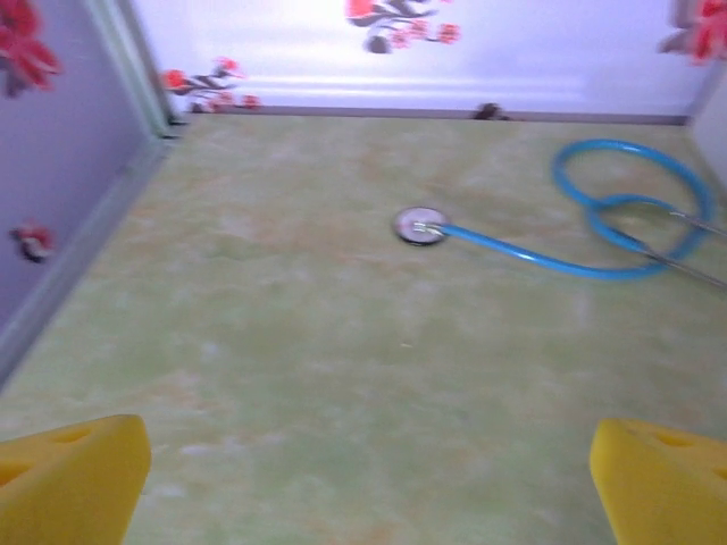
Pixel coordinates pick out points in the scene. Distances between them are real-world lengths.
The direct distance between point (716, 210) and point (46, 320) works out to 0.567 m.
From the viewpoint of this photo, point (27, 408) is 0.293 m away.
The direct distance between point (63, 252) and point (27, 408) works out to 0.201 m.
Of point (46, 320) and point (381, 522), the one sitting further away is point (46, 320).
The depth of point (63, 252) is 0.442 m.
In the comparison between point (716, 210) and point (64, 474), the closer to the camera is point (64, 474).
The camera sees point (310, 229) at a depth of 0.391 m.
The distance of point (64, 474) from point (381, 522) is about 0.206 m.
